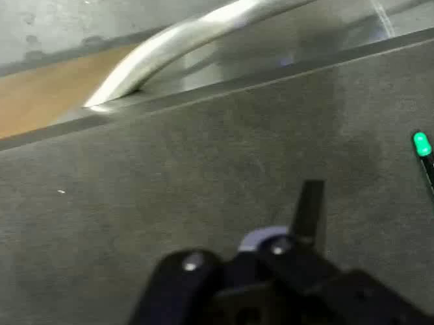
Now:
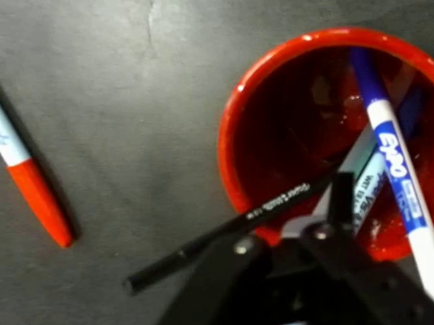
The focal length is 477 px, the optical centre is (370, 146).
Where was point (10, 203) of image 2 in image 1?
out of view
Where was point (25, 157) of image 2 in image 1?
out of view
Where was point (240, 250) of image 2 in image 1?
on the gripper
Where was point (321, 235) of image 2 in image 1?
on the gripper
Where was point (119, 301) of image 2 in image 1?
out of view
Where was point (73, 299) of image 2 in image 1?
out of view
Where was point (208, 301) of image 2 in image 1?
on the gripper
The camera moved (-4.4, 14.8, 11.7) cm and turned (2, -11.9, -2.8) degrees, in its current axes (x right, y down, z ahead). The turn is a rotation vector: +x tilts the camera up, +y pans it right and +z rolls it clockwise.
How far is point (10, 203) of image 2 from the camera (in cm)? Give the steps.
In image 1: out of view, so can't triangulate
Estimated depth ≈ 26.7 cm
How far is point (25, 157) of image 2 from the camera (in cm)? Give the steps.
In image 1: out of view, so can't triangulate
Estimated depth ≈ 24.9 cm
